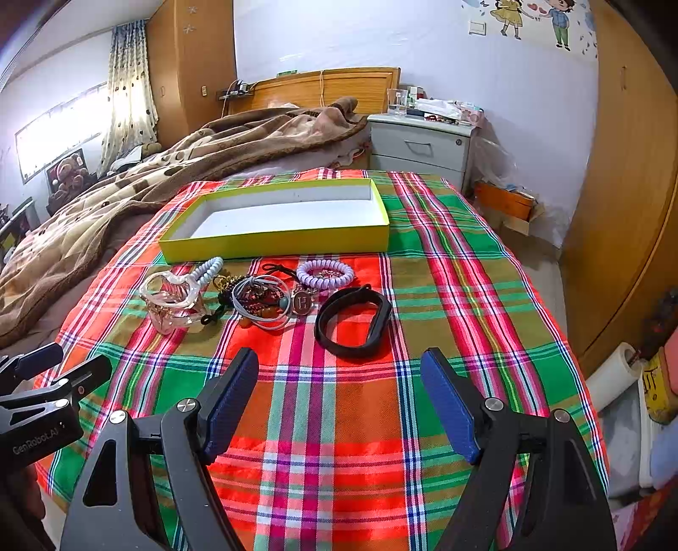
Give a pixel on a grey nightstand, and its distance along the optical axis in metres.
<419, 143>, 0.835 m
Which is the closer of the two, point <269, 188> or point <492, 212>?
point <269, 188>
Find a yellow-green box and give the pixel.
<275, 243>
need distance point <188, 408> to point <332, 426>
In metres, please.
0.103
